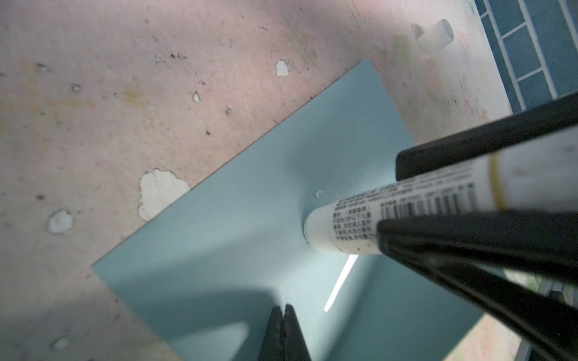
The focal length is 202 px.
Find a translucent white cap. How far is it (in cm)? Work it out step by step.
Position in the image: (436, 37)
Edges: (429, 29), (443, 48)
Apparent size = √((443 - 429)² + (48 - 29)²) = 24 px
Physical size ≈ 2.6 cm
Depth = focal length × physical size / apparent size = 202 × 2.6 / 24 = 21.9 cm
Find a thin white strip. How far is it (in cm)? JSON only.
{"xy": [340, 283], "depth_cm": 11.9}
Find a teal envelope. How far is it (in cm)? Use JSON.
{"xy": [237, 250], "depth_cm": 9.5}
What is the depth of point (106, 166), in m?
0.08
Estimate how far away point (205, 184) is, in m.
0.09
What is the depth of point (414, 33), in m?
0.24
